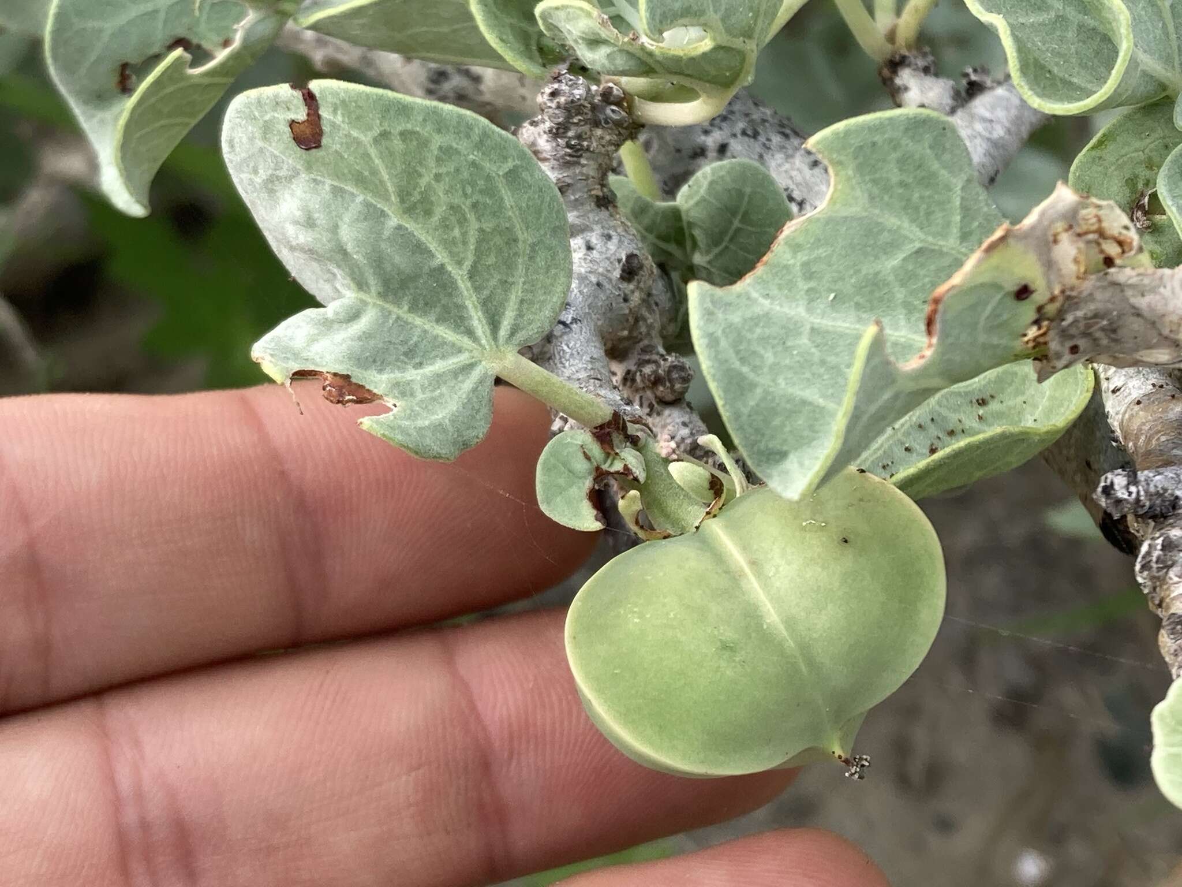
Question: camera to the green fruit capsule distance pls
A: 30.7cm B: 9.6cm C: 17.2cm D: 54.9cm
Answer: B

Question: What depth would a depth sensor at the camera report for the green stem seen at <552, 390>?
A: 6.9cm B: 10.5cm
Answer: B

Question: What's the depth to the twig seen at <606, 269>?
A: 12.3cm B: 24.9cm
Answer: A

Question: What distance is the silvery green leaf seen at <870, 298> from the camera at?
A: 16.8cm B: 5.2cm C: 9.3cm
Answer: C

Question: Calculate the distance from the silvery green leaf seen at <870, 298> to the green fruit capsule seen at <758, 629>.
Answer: 2.1cm

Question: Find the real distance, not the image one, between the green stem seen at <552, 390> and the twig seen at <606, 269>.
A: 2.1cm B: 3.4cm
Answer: A

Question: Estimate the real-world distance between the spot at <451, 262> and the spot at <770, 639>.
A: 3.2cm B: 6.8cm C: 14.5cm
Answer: A

